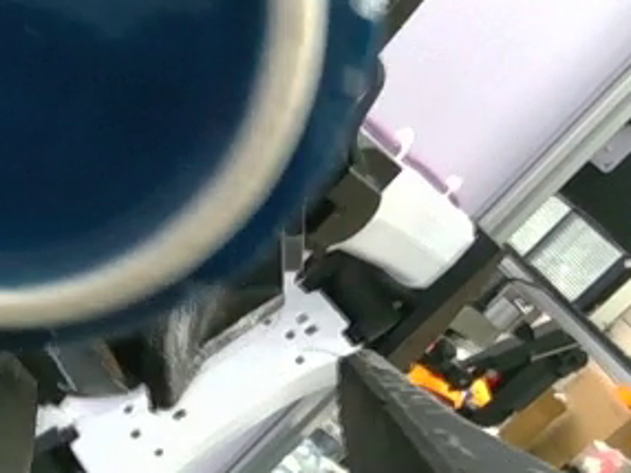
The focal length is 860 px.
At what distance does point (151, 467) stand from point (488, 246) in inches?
9.93

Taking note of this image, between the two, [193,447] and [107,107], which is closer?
[107,107]

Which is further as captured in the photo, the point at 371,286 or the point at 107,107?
the point at 371,286

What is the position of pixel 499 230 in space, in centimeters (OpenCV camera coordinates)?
(17.6, -0.5, 86.9)

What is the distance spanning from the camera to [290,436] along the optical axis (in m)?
0.890

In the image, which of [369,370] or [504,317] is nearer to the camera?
[369,370]

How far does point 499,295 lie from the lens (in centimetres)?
107.0

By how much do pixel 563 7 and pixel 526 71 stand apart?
0.063m

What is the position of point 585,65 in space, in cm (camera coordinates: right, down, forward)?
(24.6, -15.7, 83.5)

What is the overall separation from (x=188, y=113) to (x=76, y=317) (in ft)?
0.083

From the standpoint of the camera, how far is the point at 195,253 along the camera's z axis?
0.299 feet

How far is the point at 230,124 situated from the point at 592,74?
80.9cm

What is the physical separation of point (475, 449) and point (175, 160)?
0.047m

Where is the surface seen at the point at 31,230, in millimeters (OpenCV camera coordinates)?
(-31, -1, 92)

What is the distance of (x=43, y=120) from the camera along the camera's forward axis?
88 millimetres

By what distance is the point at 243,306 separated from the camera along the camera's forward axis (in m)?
0.211

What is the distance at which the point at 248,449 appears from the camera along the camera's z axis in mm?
897

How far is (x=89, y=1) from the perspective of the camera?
8.4 centimetres

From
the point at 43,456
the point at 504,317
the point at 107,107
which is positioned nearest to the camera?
the point at 107,107

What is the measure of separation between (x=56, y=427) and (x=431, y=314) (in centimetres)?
24.7

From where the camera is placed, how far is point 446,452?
0.100m

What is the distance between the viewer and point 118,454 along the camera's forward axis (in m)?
0.506

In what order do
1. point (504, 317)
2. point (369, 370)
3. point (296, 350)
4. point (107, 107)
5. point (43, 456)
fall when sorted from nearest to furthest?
point (107, 107) < point (369, 370) < point (43, 456) < point (296, 350) < point (504, 317)
